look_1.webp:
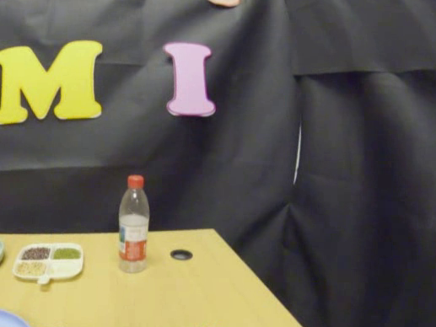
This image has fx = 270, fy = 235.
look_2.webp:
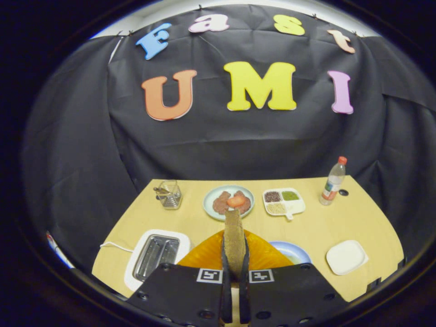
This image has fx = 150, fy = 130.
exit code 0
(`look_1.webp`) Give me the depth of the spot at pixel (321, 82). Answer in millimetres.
885mm
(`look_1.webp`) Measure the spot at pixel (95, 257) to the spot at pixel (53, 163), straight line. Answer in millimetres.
397mm
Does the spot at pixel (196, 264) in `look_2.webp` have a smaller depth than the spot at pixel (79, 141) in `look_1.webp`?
yes
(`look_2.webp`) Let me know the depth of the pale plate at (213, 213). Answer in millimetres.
518mm
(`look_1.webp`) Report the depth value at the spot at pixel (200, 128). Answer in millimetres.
933mm
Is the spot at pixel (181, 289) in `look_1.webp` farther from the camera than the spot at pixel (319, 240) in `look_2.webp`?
yes
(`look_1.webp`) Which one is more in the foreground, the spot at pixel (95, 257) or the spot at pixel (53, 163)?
the spot at pixel (95, 257)
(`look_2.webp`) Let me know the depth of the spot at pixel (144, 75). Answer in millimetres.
607mm
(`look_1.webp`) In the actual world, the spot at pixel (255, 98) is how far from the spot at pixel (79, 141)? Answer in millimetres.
624mm
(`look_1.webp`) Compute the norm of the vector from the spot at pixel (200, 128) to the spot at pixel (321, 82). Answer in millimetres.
491mm
